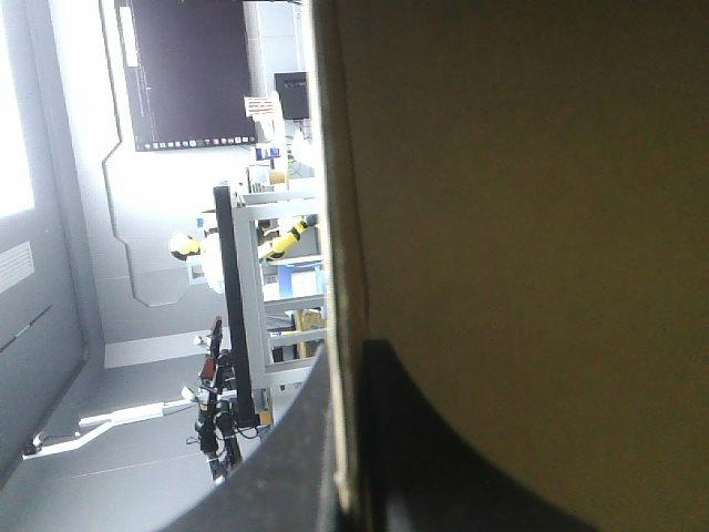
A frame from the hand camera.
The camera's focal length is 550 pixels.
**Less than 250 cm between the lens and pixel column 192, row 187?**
no

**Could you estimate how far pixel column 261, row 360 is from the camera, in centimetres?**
171.5

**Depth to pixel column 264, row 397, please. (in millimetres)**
1743

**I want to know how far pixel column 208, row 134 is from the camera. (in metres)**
4.417

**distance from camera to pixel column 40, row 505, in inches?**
122.7

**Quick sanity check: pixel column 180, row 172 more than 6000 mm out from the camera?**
no

